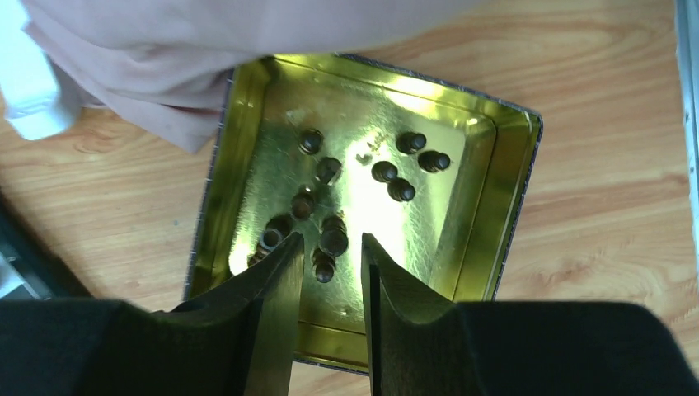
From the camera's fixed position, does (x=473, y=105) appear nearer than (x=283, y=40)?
No

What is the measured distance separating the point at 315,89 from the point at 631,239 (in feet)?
0.849

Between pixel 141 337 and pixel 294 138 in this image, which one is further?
pixel 294 138

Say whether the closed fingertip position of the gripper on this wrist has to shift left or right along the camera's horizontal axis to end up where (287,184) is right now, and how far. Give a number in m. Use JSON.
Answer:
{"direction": "left", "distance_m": 0.034}

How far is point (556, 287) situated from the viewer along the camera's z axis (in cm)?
26.3

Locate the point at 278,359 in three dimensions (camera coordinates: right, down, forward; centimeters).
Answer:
(-1.8, 4.3, 9.3)

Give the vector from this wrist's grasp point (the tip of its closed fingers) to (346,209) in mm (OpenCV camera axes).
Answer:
(6, -10, 96)

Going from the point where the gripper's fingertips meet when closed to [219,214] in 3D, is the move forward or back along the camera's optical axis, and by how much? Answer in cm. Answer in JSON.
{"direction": "forward", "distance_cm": 6.4}

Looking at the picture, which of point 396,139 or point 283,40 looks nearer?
point 283,40

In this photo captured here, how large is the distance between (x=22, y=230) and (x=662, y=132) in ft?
1.469

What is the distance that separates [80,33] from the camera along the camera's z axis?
15.0cm

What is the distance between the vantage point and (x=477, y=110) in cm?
23.5

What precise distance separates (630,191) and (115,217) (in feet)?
1.203

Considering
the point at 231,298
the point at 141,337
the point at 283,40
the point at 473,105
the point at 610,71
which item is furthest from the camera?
the point at 610,71

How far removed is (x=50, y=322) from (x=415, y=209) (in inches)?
9.03

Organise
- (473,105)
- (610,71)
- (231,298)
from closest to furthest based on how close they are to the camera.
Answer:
(231,298)
(473,105)
(610,71)

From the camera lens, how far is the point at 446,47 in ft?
0.791

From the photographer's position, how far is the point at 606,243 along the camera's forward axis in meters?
0.263

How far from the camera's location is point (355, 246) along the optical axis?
9.75 inches

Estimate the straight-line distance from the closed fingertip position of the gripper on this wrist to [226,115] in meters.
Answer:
0.091

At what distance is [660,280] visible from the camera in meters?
0.268

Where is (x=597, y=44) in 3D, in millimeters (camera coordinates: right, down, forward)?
(178, -107, 249)

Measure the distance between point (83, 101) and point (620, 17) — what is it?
0.365 m

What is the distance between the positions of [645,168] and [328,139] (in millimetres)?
235

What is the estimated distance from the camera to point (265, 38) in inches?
4.92

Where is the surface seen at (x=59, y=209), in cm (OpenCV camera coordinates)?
(-19.0, 0.9, 23.2)

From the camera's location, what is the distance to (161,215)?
237 mm
